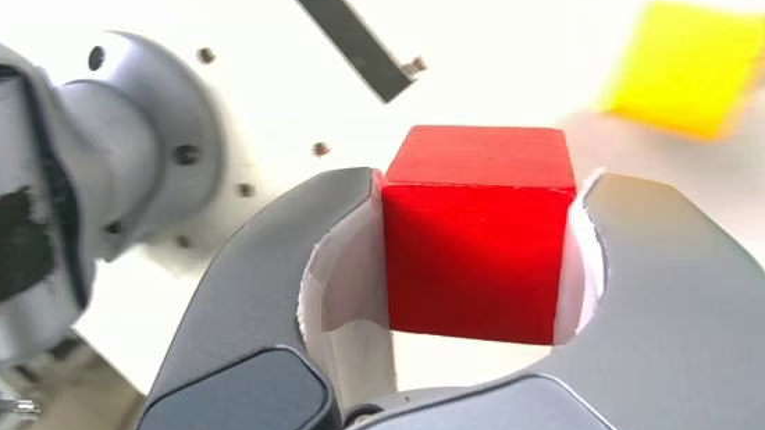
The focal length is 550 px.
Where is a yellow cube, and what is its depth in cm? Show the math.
Location: (696, 63)
Edge pixels: (631, 46), (753, 84)
Span in pixels = sqrt((753 - 631)^2 + (84 - 46)^2) = 128 px
Real span ≈ 4.0 cm
Depth = focal length * real span / span in pixels = 550 * 4.0 / 128 = 17.2 cm
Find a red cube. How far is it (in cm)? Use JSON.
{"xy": [476, 196], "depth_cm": 10.1}
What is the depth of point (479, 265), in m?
0.106
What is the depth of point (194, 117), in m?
0.263
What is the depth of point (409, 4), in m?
0.227
